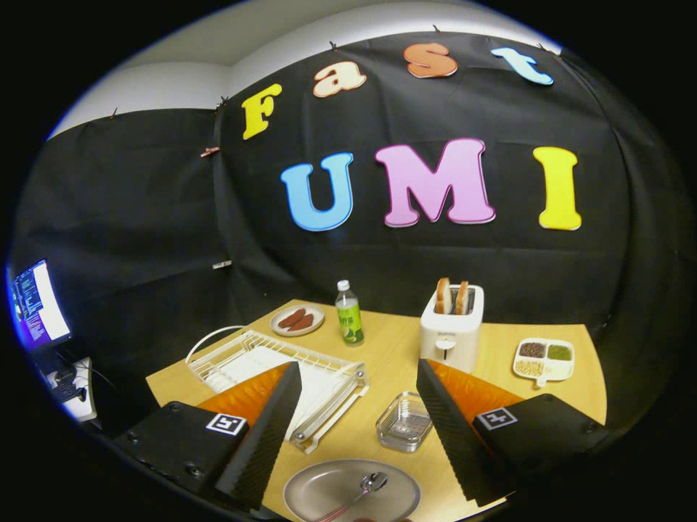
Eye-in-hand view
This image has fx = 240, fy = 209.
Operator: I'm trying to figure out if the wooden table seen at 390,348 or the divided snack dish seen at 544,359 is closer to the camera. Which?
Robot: the divided snack dish
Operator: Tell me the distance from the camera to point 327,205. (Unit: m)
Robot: That's 0.815 m.
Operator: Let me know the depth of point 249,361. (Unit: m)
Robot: It's roughly 0.566 m from the lens.
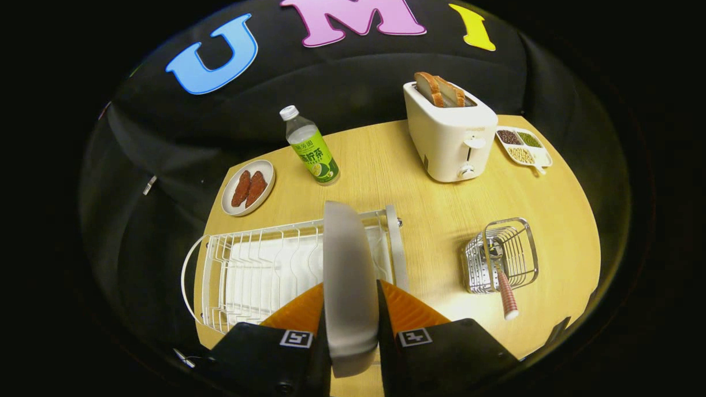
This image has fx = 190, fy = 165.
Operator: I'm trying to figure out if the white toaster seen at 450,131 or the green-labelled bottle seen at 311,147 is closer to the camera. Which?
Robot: the white toaster
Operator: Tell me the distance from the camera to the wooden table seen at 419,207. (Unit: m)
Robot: That's 0.328 m.
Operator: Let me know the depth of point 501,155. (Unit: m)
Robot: It's roughly 0.347 m from the lens.
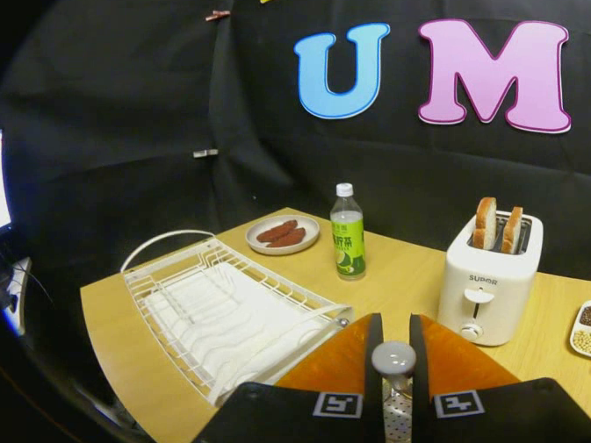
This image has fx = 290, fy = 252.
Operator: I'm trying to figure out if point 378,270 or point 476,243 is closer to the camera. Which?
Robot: point 476,243
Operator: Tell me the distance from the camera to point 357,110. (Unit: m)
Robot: That's 0.663 m.
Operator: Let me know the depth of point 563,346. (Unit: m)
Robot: It's roughly 0.244 m from the lens.
